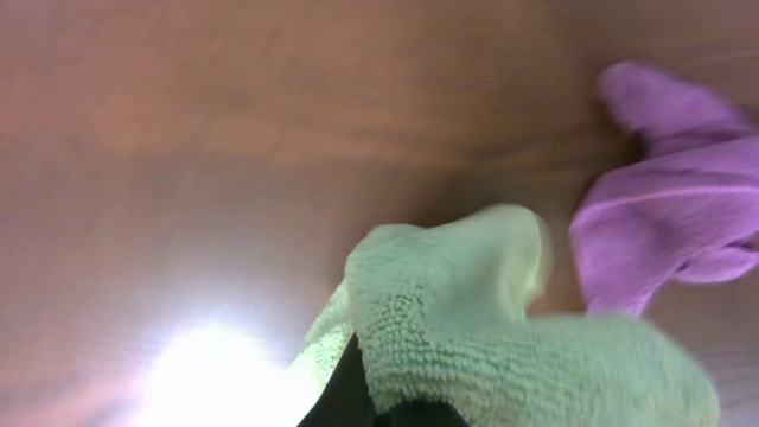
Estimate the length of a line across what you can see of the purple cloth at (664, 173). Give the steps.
Actual size ≈ 15.9 cm
Edge pixels: (664, 72), (664, 282)
Size in the image = 282 − 72 = 210 px
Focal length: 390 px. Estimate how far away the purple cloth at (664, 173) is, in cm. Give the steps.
Distance from the camera = focal length × actual size / size in the image = 390 × 15.9 / 210 = 29.5 cm
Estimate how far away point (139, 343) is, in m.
0.292
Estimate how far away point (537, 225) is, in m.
0.300
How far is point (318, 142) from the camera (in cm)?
30.0
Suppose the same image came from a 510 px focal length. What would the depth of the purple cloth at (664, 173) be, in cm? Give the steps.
Distance from the camera = focal length × actual size / size in the image = 510 × 15.9 / 210 = 38.6 cm
